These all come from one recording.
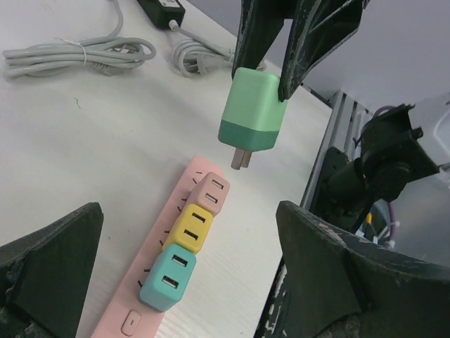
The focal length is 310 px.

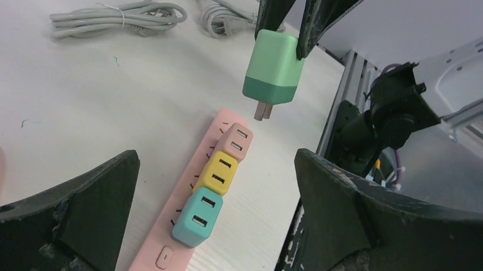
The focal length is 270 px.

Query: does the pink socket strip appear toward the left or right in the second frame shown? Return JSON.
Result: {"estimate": "left"}
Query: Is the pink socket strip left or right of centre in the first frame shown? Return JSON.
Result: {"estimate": "left"}
